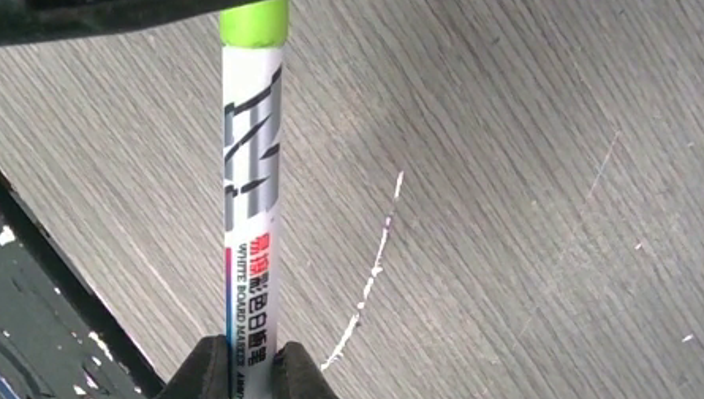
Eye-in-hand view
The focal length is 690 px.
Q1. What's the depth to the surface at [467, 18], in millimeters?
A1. 205

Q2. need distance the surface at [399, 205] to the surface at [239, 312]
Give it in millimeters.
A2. 105

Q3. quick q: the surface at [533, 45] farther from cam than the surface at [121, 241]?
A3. Nope

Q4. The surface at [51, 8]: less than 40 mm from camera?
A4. Nope

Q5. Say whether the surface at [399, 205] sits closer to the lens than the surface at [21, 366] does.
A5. Yep

